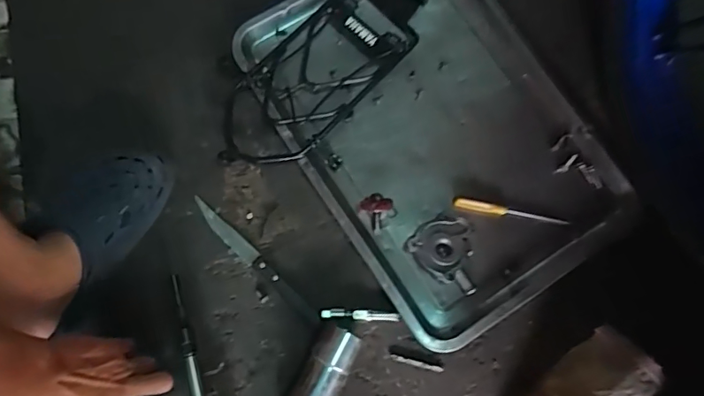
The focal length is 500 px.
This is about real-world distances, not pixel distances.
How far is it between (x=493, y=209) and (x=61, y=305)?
50.7cm

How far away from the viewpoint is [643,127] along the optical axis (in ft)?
2.053

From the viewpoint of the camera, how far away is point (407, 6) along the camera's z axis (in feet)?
2.247

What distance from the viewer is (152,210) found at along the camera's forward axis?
0.598 metres

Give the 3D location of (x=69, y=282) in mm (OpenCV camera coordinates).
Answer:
(-303, 91, 538)

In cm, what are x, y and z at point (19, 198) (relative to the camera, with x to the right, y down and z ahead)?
(-41.0, 0.1, 61.7)

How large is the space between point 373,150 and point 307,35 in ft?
0.589

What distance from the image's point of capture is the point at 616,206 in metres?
0.628

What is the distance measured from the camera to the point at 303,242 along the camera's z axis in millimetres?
621

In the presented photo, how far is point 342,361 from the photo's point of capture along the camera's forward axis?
0.549 meters

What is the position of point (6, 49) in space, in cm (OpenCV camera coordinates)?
(-46.2, -19.9, 67.0)

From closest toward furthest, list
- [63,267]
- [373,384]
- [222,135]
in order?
[63,267] → [373,384] → [222,135]

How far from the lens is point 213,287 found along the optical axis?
604 millimetres

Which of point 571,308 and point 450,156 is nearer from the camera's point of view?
point 571,308

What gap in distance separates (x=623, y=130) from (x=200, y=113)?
54.6cm

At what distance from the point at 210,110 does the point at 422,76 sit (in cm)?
28.4

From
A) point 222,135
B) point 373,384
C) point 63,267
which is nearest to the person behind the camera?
point 63,267

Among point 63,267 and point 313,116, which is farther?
point 313,116

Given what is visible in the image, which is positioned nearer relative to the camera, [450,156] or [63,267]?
[63,267]

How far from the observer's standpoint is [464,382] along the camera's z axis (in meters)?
0.590

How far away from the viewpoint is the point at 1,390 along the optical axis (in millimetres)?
432

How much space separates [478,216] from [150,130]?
1.409 ft

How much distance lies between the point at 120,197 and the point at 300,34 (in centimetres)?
30.8
